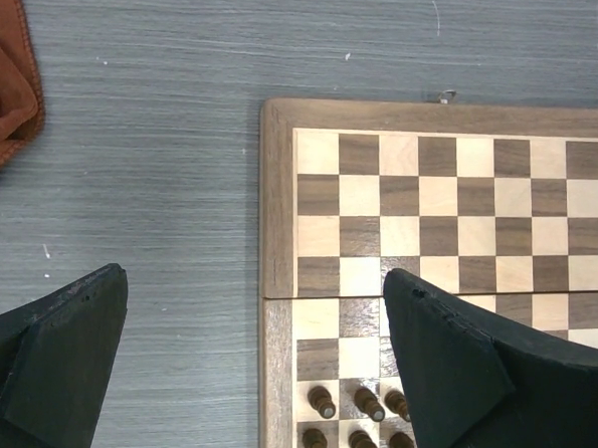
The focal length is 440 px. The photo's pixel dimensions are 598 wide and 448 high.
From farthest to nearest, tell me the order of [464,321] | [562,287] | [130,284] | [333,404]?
[562,287] > [130,284] > [333,404] > [464,321]

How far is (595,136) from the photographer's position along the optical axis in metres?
0.362

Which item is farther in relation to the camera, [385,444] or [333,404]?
[385,444]

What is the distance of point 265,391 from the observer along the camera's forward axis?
305 mm

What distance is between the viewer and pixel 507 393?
7.7cm

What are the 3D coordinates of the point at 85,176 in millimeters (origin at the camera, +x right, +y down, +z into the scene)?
(-156, -35, 305)

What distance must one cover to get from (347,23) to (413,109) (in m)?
0.089

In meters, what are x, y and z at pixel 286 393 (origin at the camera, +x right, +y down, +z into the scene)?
(-0.009, 0.120, 0.306)

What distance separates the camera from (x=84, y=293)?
0.110 meters

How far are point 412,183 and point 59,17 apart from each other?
287mm

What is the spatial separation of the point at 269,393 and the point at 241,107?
211 millimetres

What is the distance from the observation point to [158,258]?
314 mm

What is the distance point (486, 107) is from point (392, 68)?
78mm

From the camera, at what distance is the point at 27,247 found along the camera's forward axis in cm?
29.5

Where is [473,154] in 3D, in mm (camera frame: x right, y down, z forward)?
(131, -53, 340)

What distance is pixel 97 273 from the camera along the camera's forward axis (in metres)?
0.128

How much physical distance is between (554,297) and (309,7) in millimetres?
295

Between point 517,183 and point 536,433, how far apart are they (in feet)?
1.024

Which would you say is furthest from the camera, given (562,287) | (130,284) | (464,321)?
(562,287)

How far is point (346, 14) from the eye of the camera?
349 millimetres

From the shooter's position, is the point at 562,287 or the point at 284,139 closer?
the point at 284,139

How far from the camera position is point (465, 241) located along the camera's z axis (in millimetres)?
336
